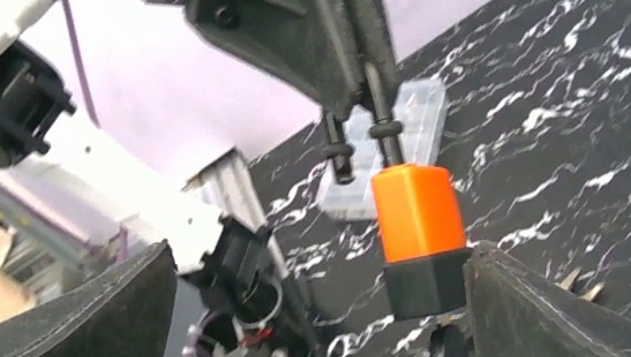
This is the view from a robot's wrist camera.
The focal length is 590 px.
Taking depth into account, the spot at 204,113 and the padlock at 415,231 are 77.4 centimetres apart.
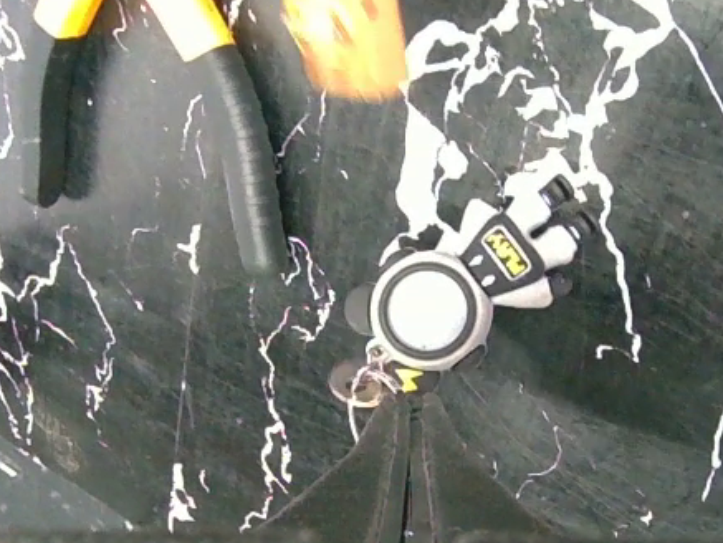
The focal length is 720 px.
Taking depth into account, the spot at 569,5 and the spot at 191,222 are 12.7 centimetres apart.
